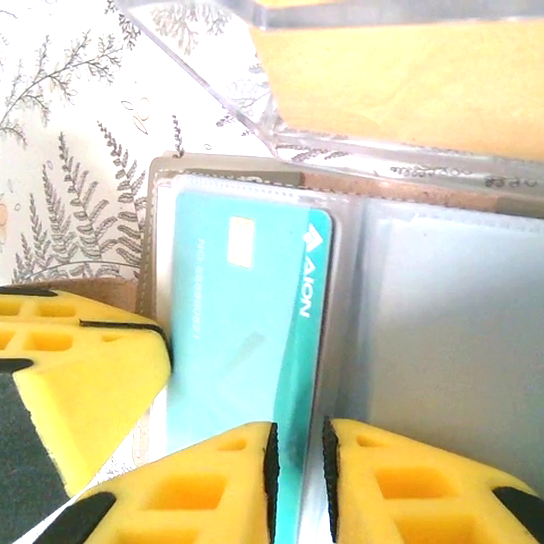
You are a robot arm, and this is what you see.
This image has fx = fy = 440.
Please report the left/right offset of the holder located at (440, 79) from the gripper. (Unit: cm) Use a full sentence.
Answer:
The side-to-side move that centers the gripper on the holder located at (440, 79) is 2.0 cm right.
